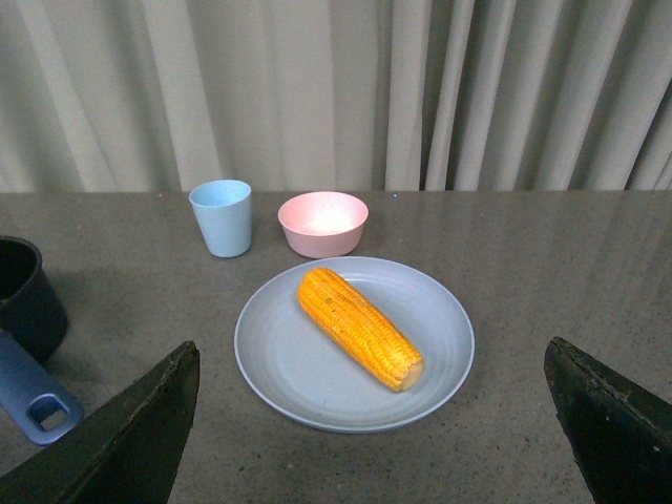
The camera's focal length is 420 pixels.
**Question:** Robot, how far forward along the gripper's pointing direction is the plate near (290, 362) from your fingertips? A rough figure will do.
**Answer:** 21 centimetres

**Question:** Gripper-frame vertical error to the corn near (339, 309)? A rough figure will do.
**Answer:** 17 centimetres down

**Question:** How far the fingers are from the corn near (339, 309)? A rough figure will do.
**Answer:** 29 centimetres

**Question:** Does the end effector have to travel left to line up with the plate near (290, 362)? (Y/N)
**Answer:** Y

